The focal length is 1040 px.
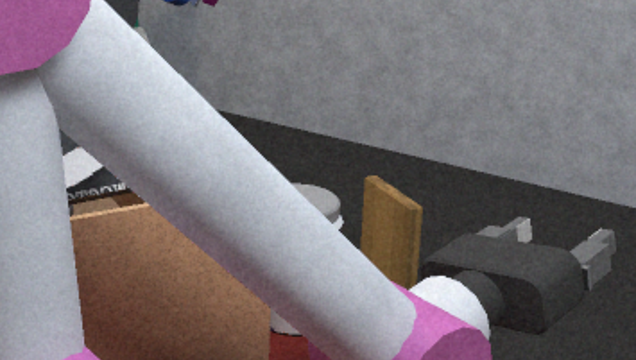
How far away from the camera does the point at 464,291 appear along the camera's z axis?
84.7 centimetres

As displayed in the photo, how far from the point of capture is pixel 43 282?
588mm

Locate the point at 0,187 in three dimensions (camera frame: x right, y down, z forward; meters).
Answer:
(-0.173, 0.004, 0.553)

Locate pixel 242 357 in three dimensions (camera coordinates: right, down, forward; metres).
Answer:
(-0.066, 0.153, 0.905)

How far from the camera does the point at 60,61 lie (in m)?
0.546

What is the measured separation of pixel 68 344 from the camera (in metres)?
0.618

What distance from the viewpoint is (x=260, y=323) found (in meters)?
0.901

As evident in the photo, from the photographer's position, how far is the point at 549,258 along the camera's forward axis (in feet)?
2.913

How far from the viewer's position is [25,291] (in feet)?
1.913

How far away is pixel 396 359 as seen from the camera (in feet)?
2.519

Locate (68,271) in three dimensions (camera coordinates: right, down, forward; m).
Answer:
(-0.147, 0.054, 0.607)

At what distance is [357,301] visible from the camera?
0.731m
